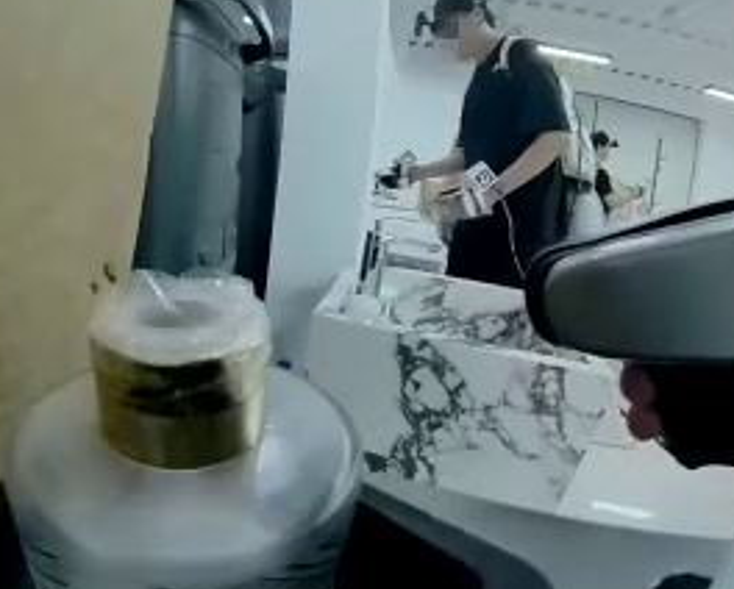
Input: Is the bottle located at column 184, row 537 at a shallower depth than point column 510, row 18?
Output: yep
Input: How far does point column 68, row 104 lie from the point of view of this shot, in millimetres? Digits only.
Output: 77
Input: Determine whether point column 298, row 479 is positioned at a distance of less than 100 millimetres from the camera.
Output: yep
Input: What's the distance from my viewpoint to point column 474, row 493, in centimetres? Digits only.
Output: 68.6
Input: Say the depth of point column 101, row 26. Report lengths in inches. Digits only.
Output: 3.1
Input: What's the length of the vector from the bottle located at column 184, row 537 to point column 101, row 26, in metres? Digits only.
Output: 0.116
